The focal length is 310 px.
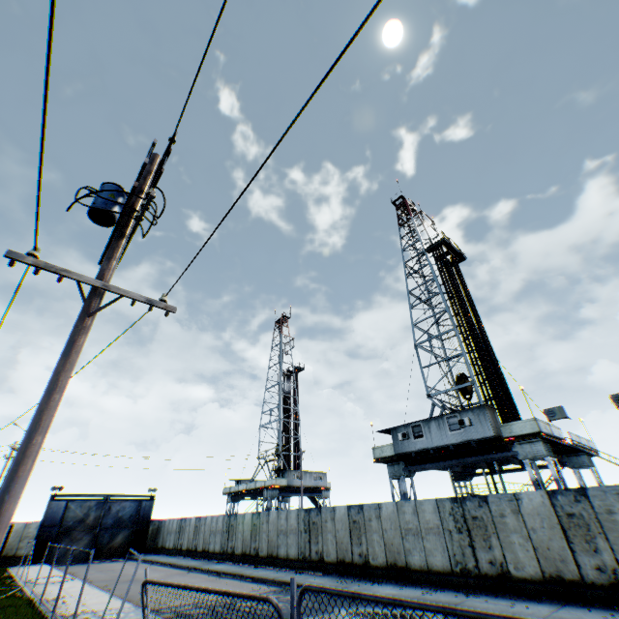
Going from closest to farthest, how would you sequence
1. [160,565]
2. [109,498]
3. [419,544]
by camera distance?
[419,544]
[160,565]
[109,498]

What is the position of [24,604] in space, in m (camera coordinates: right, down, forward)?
(-12.77, 13.20, 13.88)

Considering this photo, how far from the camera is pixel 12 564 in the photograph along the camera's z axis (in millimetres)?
30312

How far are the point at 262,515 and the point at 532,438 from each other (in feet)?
66.3

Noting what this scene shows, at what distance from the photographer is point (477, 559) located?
1341 centimetres

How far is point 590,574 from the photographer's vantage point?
428 inches

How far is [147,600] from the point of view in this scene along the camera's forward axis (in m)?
5.84

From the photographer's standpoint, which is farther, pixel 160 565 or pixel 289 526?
pixel 160 565

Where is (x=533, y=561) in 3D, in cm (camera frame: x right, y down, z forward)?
(873, 983, 1207)

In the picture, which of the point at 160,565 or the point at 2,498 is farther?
the point at 160,565

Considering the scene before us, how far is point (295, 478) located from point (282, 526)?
17812 mm

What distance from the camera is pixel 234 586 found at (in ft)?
56.7

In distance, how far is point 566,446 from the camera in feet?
65.1

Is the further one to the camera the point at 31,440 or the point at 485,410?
the point at 485,410

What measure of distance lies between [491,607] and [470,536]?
3.24 metres

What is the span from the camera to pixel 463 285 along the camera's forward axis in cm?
3030

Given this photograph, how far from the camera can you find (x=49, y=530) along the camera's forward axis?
32938 millimetres

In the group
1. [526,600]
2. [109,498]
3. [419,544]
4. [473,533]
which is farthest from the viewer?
[109,498]

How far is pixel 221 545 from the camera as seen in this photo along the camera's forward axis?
27.6 metres

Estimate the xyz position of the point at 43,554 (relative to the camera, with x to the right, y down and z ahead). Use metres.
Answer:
(-27.47, 25.28, 31.91)

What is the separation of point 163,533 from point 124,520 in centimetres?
507

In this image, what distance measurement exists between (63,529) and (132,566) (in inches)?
493

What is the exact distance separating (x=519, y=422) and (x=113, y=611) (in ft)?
70.8
